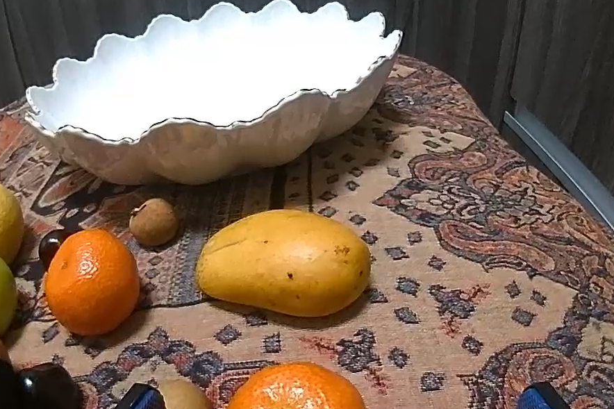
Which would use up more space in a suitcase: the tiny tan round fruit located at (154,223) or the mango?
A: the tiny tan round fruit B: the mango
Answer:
B
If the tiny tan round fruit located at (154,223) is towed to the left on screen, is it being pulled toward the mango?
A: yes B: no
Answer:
B
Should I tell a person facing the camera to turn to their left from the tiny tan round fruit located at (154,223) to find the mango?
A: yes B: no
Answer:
A
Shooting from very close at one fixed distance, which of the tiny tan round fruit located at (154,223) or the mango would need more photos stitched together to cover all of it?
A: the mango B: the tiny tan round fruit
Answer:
A
